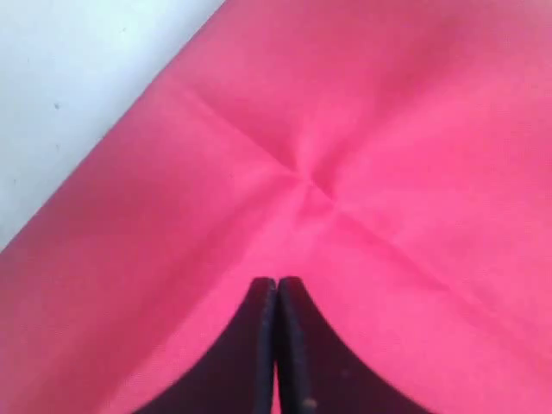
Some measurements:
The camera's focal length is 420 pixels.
(1) Depth reading at pixel (349,59)? Round it.
Solution: 21 cm
(2) Could you work out the distance between pixel (182,90) and pixel (349,59)? Round it.
Solution: 9 cm
(3) depth of pixel (190,53)
Round it.
Solution: 24 cm
(4) Pixel (426,36) vs pixel (217,327): how much deeper into the scene is the first? Round it.
Solution: 3 cm
(5) Quick check: how far is pixel (426,36) from pixel (190,53)? Round it.
Solution: 12 cm
(6) Depth estimate for pixel (294,307), please. Round it.
Solution: 10 cm
(7) Find the depth of pixel (182,90). Round it.
Solution: 23 cm
